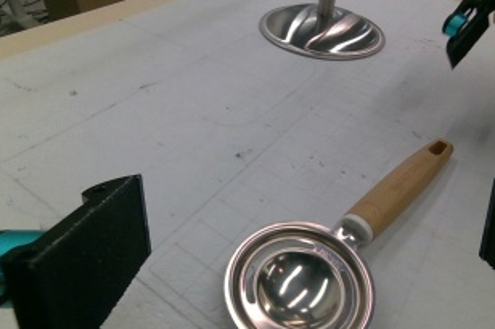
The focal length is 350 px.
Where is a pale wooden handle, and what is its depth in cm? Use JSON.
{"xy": [380, 206], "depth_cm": 19.9}
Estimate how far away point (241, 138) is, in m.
0.261
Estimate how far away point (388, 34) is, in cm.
42.9
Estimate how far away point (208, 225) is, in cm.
20.2
